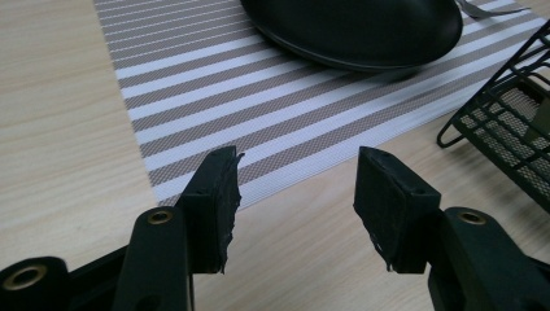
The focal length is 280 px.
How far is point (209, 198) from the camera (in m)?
0.073
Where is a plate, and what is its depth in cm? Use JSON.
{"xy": [353, 30], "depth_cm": 26.8}
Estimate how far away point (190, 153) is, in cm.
18.8
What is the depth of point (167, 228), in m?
0.065
